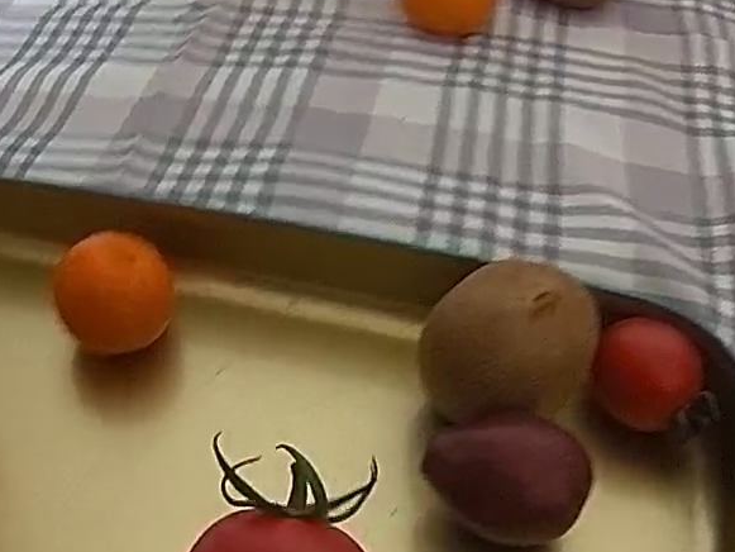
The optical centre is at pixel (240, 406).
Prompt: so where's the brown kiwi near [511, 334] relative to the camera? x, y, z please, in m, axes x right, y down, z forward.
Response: (0.063, -0.009, 0.253)

